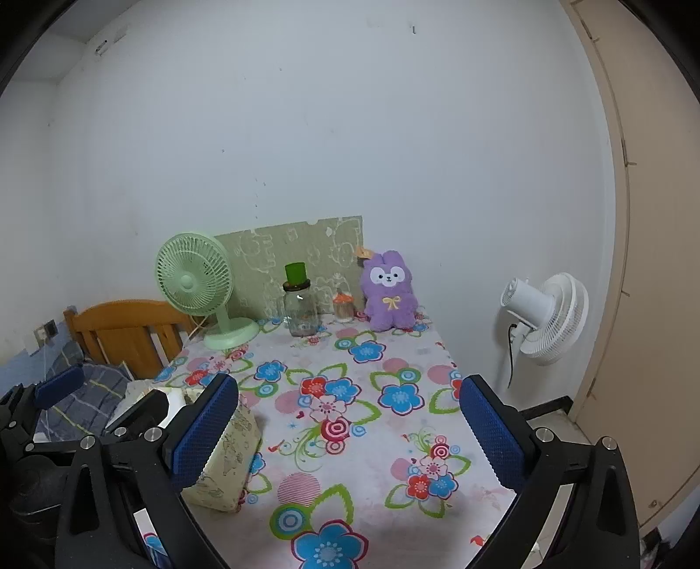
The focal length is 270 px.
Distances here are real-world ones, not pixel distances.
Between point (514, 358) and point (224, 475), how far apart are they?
820mm

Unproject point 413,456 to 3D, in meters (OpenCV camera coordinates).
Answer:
(0.092, 0.220, 0.326)

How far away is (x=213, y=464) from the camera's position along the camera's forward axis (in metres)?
0.232

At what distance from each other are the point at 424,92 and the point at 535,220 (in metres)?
0.547

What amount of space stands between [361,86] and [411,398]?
2.626 feet

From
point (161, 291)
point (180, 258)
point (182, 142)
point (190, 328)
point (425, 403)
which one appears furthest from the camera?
point (190, 328)

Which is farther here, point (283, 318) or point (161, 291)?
point (283, 318)

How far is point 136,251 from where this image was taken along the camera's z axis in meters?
0.756

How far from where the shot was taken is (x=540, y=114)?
577 mm

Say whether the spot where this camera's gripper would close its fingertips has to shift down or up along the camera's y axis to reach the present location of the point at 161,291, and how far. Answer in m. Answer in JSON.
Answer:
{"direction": "up", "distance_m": 0.058}

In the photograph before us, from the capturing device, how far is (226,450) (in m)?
0.268

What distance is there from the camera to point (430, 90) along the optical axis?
589 millimetres

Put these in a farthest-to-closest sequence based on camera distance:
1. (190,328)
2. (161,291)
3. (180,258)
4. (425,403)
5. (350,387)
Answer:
(190,328)
(161,291)
(180,258)
(350,387)
(425,403)

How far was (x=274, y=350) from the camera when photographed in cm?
65.0

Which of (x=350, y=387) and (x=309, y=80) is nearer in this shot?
(x=350, y=387)

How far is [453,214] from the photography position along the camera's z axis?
2.389ft

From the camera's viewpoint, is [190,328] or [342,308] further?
[190,328]

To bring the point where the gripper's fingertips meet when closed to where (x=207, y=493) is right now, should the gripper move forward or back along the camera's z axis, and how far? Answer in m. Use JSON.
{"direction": "forward", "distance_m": 0.095}

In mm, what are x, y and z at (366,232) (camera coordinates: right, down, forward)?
(53, -192, 754)

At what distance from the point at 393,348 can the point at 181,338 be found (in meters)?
0.778

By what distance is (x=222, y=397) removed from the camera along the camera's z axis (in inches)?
3.71

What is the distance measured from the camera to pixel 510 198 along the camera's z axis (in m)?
0.701

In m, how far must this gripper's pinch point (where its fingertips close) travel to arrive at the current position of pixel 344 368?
0.436

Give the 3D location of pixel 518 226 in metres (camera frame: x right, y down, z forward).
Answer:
(0.557, -0.242, 0.731)

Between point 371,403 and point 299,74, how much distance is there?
86.7 cm

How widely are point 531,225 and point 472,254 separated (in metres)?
0.255

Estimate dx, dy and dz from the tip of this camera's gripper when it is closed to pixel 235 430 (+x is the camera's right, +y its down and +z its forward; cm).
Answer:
(-14.8, 13.4, 17.4)
